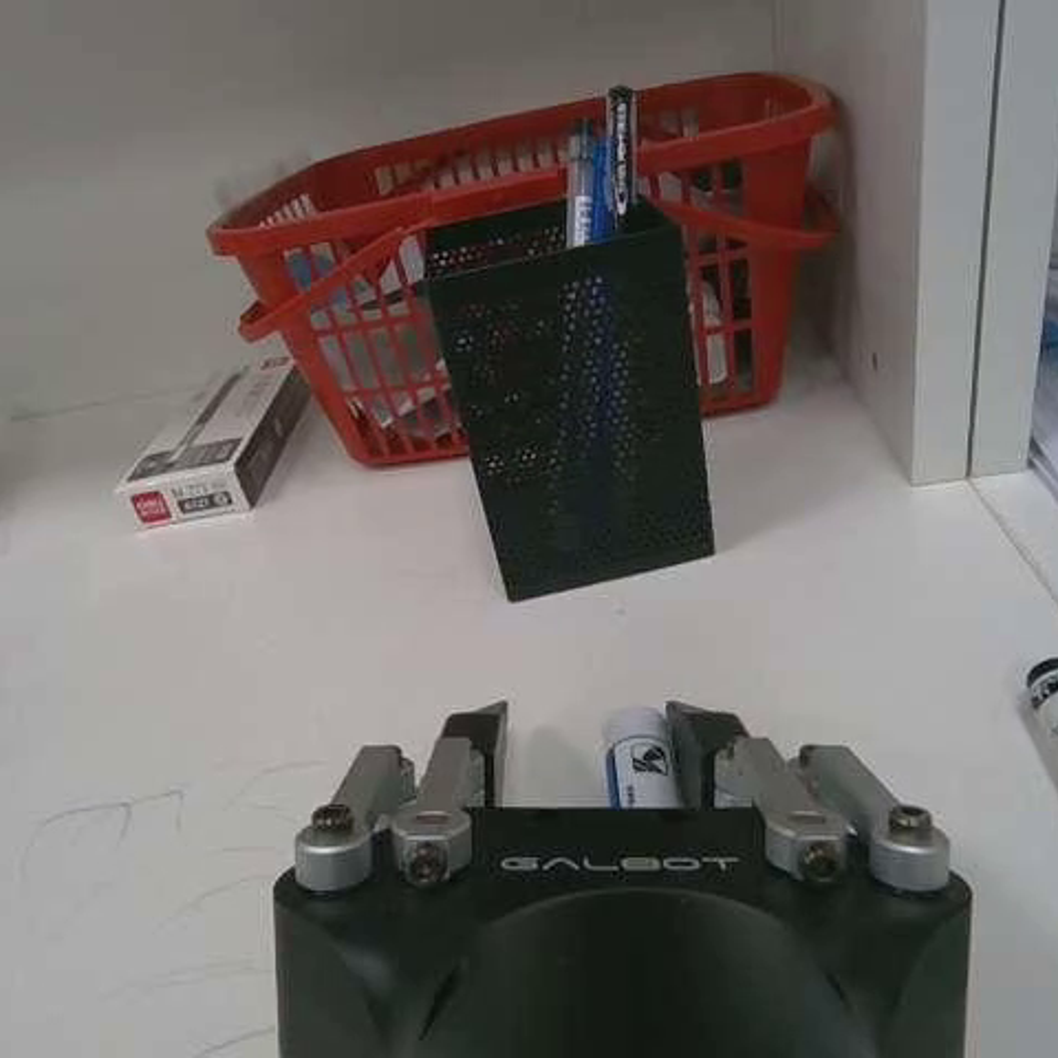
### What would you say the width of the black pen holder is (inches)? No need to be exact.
3 in

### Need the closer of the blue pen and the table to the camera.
the blue pen

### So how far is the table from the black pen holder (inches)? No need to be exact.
7 in

